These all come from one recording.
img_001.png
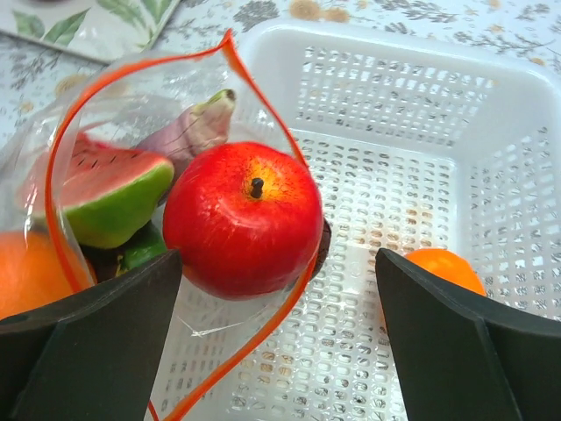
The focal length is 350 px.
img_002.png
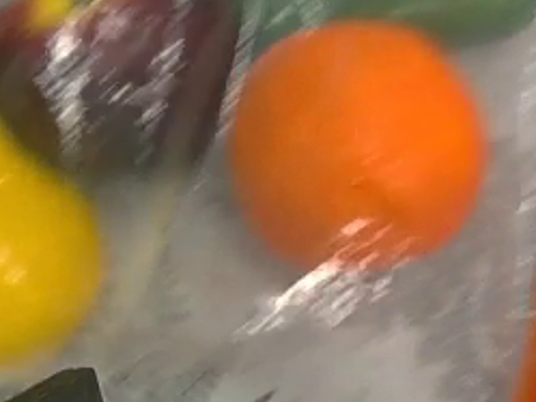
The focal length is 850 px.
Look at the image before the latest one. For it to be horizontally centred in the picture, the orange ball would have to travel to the right.
